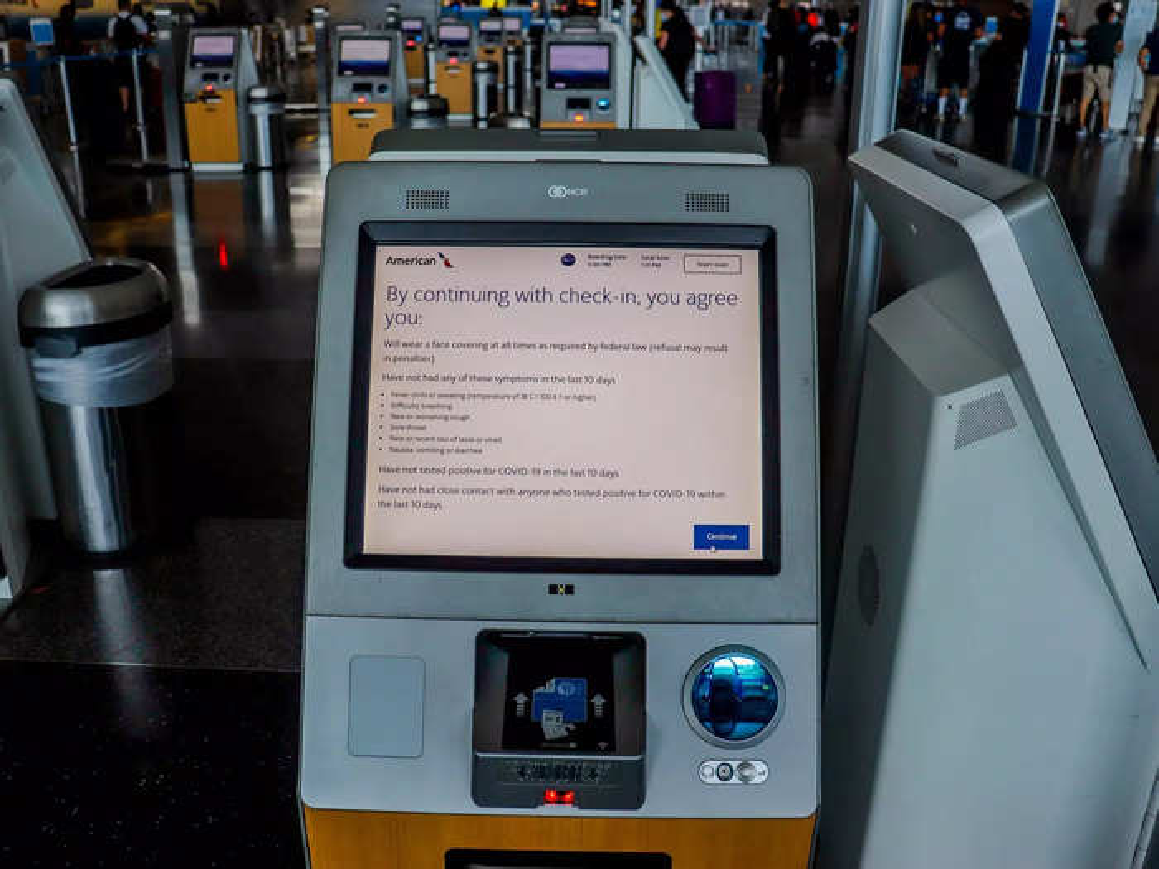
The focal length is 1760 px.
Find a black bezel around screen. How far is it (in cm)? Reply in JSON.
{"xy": [567, 239], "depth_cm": 133.0}
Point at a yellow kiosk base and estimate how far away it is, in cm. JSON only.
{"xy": [552, 836], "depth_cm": 131.2}
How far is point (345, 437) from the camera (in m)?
1.314
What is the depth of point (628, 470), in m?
1.326
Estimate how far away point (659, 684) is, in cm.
131.1
